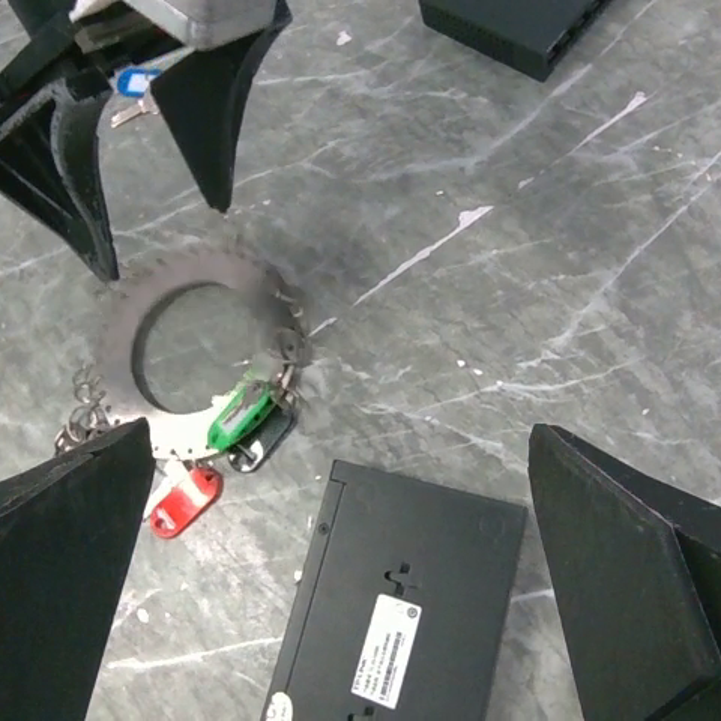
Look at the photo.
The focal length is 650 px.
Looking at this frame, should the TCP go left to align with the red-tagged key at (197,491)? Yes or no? Yes
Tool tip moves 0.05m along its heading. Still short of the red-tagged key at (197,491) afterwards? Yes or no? Yes
